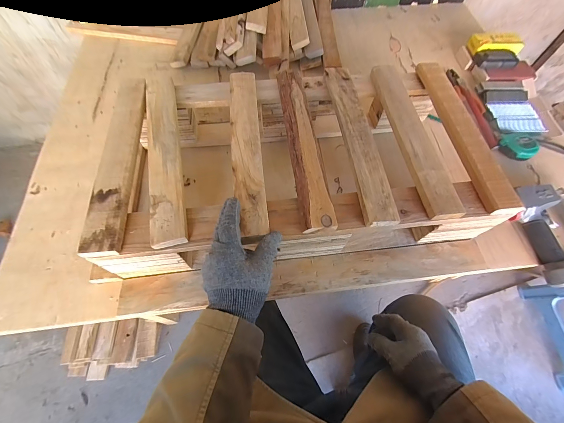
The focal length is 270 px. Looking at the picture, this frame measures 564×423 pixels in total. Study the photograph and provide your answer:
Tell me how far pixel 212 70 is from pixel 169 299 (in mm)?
618

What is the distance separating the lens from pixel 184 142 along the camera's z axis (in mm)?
591

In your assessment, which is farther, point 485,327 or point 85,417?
point 485,327

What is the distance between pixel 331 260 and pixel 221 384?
10.82 inches

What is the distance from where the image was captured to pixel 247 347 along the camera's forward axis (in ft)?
1.004

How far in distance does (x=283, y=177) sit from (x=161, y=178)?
25.6 centimetres

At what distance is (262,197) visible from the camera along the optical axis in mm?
401

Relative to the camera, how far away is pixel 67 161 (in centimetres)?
59.5

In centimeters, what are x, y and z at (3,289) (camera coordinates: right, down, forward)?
(-47.9, 13.5, 45.8)

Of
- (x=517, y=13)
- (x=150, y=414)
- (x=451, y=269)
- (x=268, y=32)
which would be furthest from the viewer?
(x=517, y=13)

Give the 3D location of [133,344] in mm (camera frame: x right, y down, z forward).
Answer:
(-510, 456, 913)

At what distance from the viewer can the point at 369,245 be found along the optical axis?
19.76 inches

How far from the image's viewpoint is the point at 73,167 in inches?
23.19

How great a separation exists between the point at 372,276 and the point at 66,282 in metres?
0.540

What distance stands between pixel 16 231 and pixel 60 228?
75 millimetres

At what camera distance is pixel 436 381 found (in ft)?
1.338

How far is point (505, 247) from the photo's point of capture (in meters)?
0.531

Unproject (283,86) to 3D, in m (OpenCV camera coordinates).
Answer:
(0.003, -0.244, 0.522)

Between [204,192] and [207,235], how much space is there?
197mm

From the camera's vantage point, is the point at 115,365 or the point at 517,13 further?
the point at 517,13

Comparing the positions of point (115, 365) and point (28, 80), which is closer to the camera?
point (115, 365)

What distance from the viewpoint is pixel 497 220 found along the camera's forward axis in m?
0.451

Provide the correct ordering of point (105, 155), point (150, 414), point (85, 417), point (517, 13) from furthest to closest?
point (517, 13)
point (85, 417)
point (105, 155)
point (150, 414)
